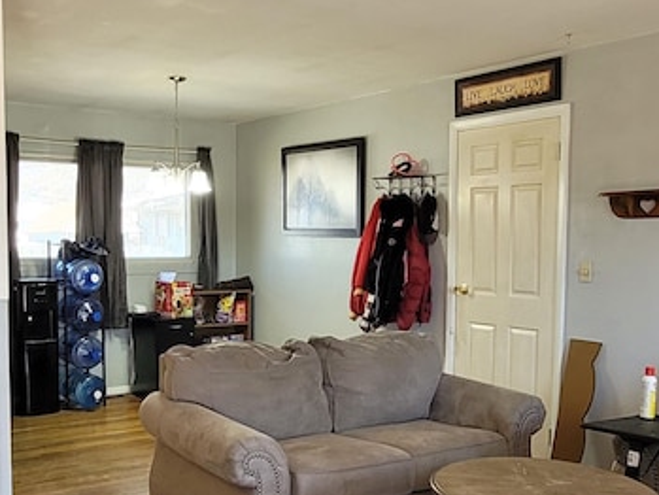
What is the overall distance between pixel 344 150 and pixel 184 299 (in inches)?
72.0

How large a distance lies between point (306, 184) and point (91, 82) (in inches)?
75.7

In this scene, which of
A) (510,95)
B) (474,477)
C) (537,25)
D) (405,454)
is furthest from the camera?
(510,95)

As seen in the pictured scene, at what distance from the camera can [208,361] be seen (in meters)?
3.32

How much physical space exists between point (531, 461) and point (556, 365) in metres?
2.00

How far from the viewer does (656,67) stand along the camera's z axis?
4.16 meters

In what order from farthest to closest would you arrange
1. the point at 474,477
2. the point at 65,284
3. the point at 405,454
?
1. the point at 65,284
2. the point at 405,454
3. the point at 474,477

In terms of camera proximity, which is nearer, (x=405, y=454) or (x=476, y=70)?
(x=405, y=454)

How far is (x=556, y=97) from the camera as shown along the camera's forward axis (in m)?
4.60

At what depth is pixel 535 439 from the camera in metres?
4.74

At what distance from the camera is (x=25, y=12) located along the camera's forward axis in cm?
357

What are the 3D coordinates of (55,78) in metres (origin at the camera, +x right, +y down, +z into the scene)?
(-1.77, -1.09, 5.06)

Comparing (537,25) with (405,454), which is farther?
(537,25)

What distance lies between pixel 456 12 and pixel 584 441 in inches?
91.8

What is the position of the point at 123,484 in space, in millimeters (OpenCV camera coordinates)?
(-1121, 1291, 4145)

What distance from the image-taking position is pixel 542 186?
4.68 metres

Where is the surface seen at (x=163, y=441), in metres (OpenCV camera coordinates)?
(-0.71, 0.83, 3.28)

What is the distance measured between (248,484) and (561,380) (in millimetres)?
2380

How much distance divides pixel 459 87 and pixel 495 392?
2.24 m

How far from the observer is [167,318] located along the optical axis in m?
6.34

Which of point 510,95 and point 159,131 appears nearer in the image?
point 510,95

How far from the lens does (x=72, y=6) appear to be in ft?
11.5

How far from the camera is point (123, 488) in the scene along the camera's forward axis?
408cm
